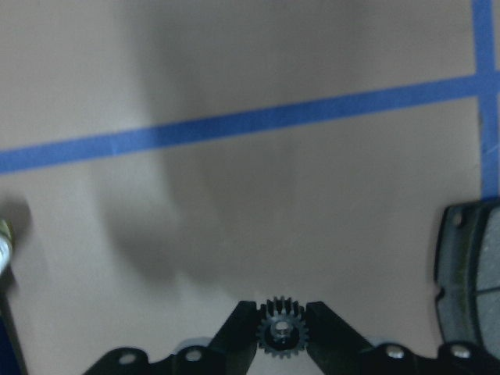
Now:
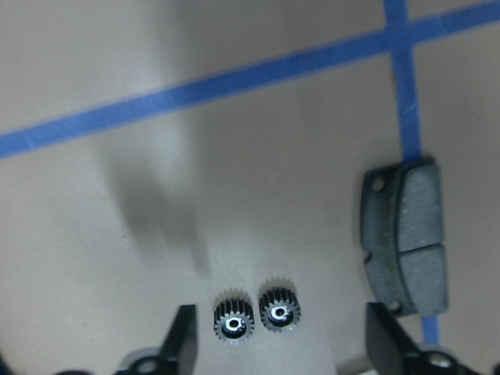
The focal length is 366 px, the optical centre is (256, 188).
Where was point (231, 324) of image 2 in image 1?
moved
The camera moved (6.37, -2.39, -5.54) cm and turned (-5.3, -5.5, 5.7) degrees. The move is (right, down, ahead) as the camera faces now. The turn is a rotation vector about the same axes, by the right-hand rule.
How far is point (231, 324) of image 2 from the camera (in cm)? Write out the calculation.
Same point in image 1: it moved, so can't triangulate
Depth ≈ 20.0 cm
